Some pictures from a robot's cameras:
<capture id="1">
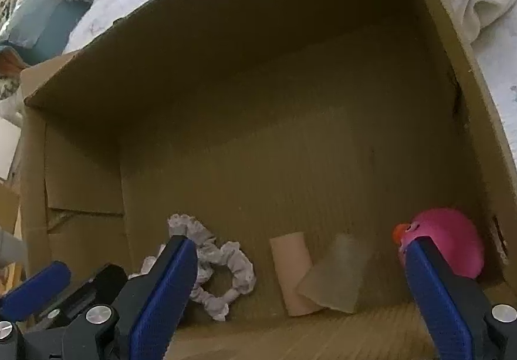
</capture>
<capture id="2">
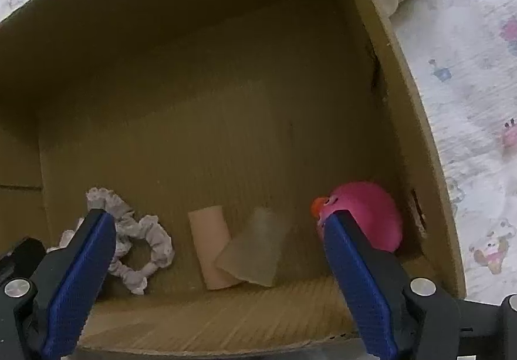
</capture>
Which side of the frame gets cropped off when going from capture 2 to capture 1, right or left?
Right
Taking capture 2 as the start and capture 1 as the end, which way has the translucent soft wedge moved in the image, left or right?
Right
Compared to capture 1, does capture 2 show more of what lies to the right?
Yes
